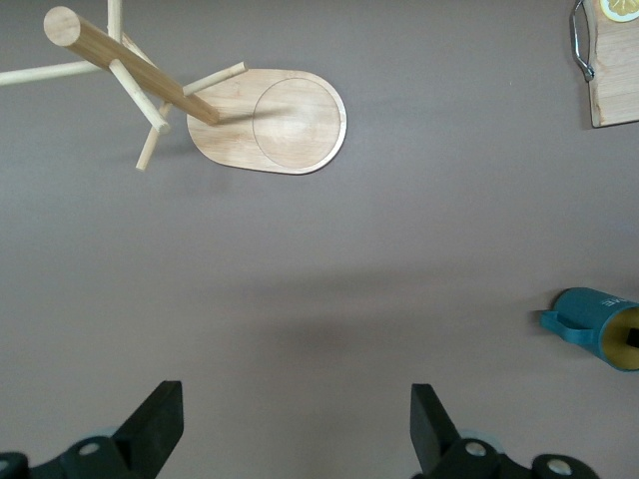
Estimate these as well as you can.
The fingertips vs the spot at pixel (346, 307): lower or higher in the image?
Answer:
The fingertips are lower in the image.
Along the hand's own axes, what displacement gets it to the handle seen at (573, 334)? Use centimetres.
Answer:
It's 30.8 cm right, 7.2 cm down and 28.8 cm forward.
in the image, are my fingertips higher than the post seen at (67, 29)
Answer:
No.
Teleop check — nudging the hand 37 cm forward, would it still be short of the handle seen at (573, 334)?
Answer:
no
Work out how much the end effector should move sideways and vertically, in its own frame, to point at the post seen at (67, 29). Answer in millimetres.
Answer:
The alignment correction needed for the post seen at (67, 29) in the tool frame is 153 mm left and 191 mm up.
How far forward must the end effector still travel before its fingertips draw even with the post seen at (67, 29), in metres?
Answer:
I'd say 0.098 m.
